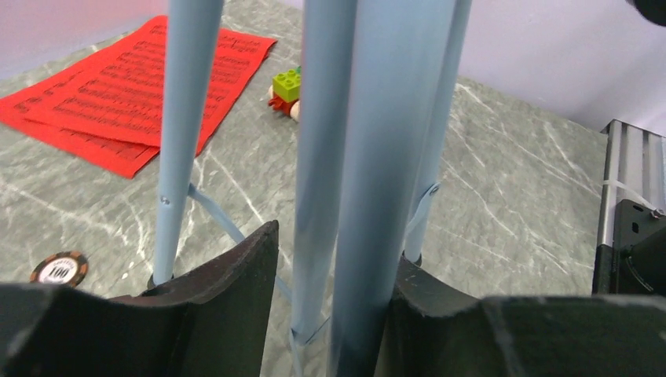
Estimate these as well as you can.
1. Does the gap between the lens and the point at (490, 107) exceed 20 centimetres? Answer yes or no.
Yes.
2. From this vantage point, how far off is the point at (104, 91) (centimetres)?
Approx. 43.1 centimetres.
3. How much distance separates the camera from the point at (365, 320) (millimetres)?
Approx. 95 millimetres.
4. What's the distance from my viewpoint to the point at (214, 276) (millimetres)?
Approx. 86 millimetres.
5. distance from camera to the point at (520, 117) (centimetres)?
Approx. 50.1 centimetres.
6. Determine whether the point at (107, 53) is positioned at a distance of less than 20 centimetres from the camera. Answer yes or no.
No.
